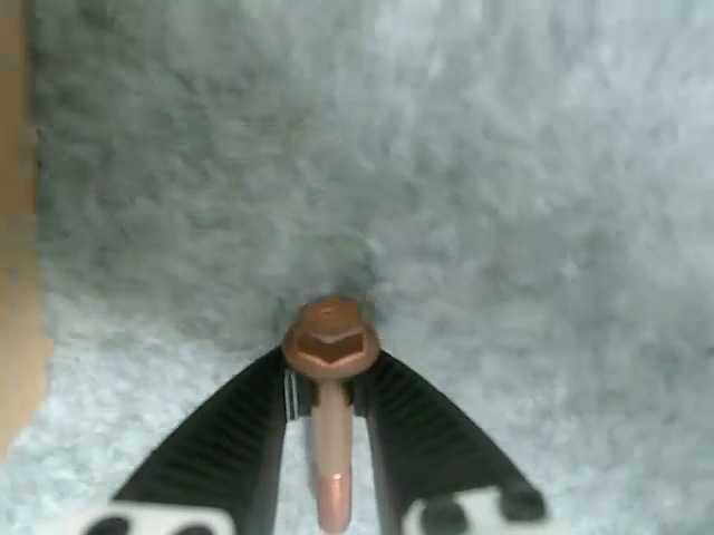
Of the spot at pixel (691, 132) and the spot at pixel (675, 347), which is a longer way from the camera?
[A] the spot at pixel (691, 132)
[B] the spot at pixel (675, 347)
[B]

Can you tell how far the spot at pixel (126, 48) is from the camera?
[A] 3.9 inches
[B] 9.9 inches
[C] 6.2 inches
[A]

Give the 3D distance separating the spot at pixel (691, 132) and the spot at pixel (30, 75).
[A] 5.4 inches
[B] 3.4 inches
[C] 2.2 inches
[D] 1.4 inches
[A]

